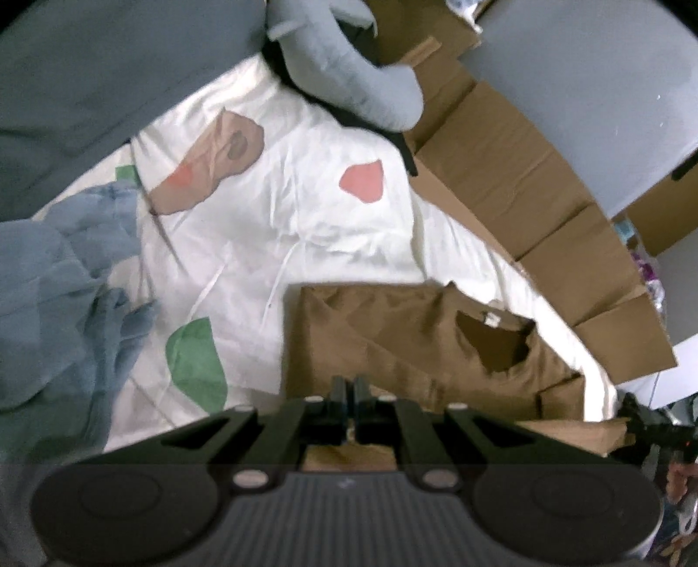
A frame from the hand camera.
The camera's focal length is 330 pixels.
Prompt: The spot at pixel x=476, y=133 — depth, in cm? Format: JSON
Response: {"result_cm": 48.4}

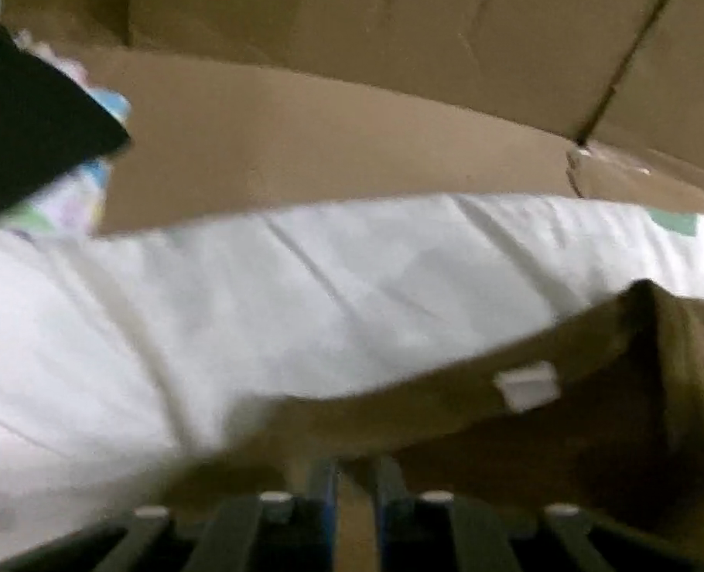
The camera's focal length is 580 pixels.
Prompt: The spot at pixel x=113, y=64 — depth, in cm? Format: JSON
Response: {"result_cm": 30.1}

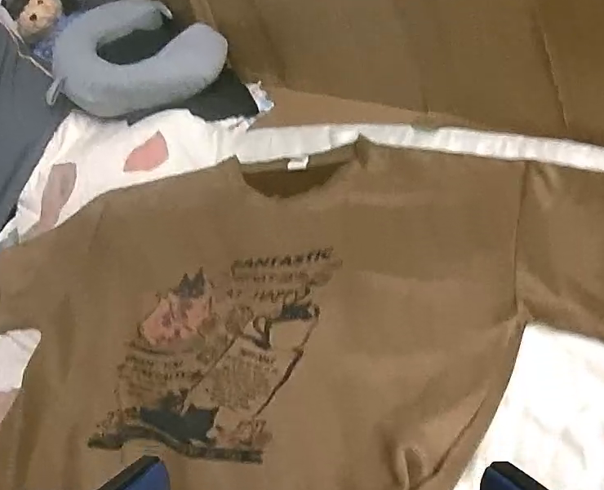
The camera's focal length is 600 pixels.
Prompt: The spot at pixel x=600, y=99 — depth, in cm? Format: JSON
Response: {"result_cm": 59.4}

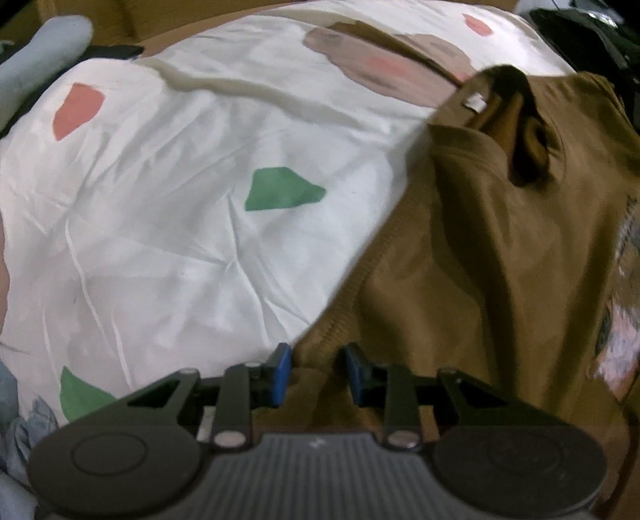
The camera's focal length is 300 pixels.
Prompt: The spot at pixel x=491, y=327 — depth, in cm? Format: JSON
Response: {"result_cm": 15.8}

